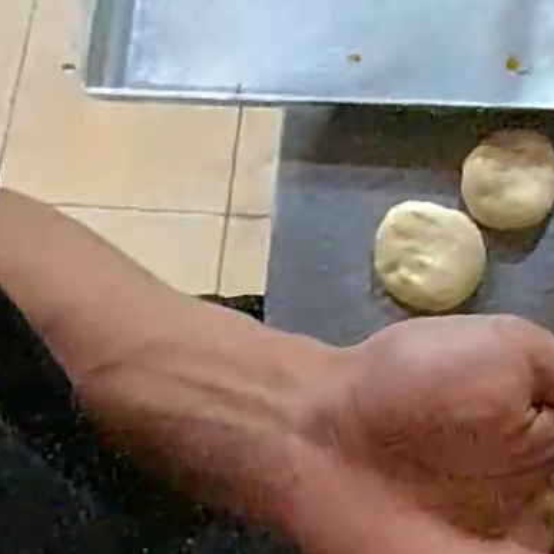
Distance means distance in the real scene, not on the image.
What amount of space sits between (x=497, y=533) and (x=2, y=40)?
164.1cm

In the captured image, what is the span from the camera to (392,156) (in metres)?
0.635

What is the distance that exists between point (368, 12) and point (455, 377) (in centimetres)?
46.4

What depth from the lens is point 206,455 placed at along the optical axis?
285mm

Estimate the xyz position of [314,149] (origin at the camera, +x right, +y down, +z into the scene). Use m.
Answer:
(0.028, -0.096, 0.652)

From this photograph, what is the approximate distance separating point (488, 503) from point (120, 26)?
1.825ft

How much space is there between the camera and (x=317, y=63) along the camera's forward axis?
0.661 metres

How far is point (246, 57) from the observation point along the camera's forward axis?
68.0 centimetres

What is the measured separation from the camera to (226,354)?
0.970 ft

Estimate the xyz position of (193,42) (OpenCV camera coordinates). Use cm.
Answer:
(-6.5, -18.5, 69.0)

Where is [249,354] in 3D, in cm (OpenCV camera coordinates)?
(-0.8, 2.4, 29.2)

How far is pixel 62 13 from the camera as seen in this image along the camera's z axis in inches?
66.40

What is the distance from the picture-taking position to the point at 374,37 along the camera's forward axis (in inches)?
25.55

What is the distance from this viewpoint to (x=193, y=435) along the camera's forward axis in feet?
0.943

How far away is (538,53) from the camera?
62.1 cm

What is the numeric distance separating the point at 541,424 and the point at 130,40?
526 millimetres

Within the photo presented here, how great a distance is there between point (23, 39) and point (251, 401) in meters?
1.578
